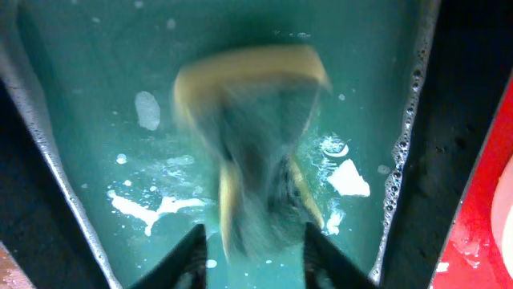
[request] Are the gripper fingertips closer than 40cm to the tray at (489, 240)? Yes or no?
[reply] Yes.
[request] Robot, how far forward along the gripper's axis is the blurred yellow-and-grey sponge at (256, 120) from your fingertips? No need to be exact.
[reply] 1in.
